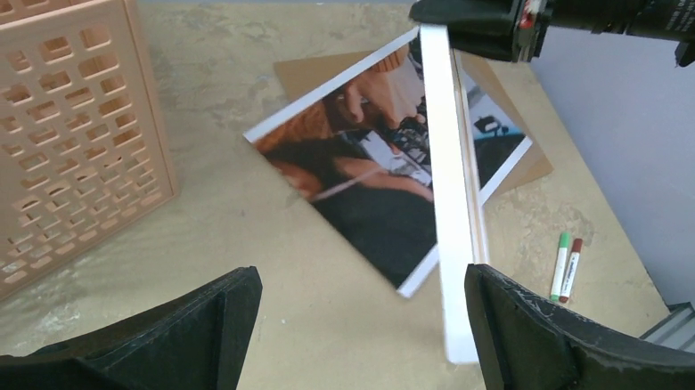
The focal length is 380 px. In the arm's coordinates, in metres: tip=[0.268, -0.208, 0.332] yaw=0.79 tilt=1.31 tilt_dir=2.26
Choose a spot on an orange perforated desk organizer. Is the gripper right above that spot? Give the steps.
Orange perforated desk organizer: at (85, 165)
Spot straight below the gripper: (271, 351)
Gap right in the image ≈ -0.171 m
Gap up in the image ≈ 0.115 m
Image right, in the arm's axes = (cos(yaw), sin(yaw)) = (cos(0.79), sin(0.79)) = (0.704, 0.710)
Image up, in the arm's axes = (-sin(yaw), cos(yaw)) = (-0.710, 0.704)
Move = gap right · image right + gap up · image up = -0.171 · (0.704, 0.710) + 0.115 · (-0.710, 0.704) = (-0.202, -0.040) m
Target = tip + move = (0.268, -0.208) + (-0.202, -0.040) = (0.066, -0.248) m
Distance to move = √((-0.202)² + (-0.040)²) = 0.206 m
Lined up (within 0.02 m)? 0.206 ≥ 0.02, so no
